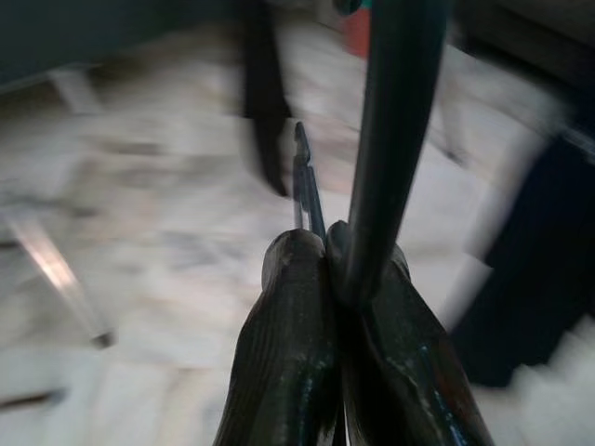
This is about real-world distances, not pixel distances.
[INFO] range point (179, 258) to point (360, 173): 922 millimeters
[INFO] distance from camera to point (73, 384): 782 millimeters
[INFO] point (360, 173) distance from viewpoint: 61 millimeters
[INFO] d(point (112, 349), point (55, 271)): 207 millimeters
